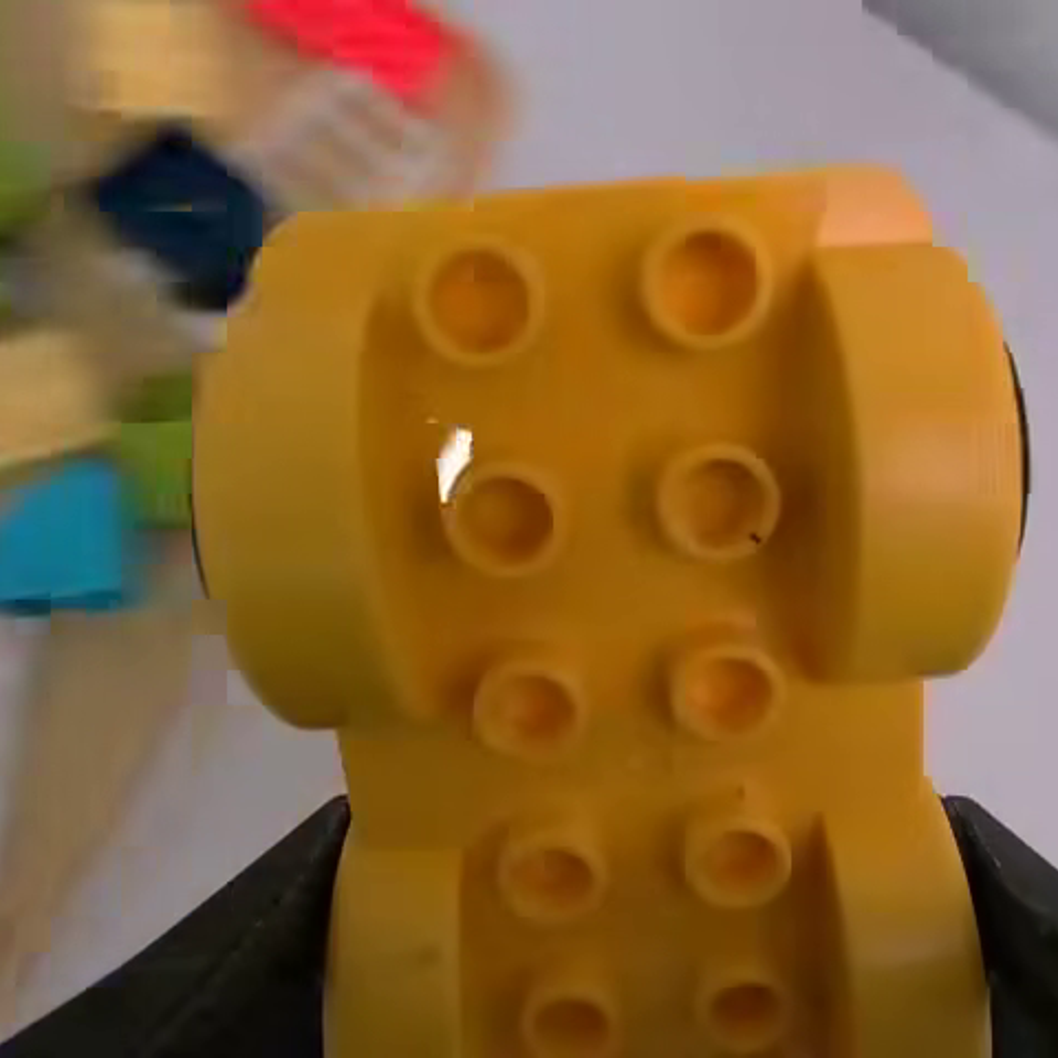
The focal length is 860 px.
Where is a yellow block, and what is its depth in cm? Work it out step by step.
Location: (618, 512)
Edges: (221, 612), (999, 612)
Size in pixels = 999 - 221 = 778 px
True size ≈ 5.8 cm
Depth = focal length × true size / size in pixels = 860 × 5.8 / 778 = 6.4 cm
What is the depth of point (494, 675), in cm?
6.8
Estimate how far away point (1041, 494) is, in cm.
32.7
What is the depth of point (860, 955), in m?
0.071
